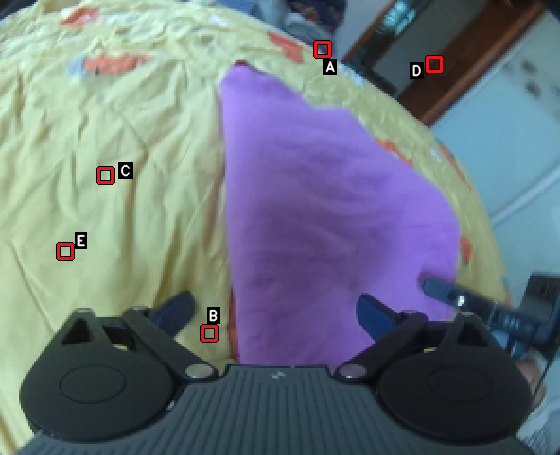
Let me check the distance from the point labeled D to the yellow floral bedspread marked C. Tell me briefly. I'd say 297.0 cm.
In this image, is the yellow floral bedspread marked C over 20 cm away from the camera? no
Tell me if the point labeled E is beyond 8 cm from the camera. yes
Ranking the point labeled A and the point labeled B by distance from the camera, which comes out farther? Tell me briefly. Farther: the point labeled A
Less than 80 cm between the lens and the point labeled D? no
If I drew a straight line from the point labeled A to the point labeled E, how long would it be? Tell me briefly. Just about 217.1 cm.
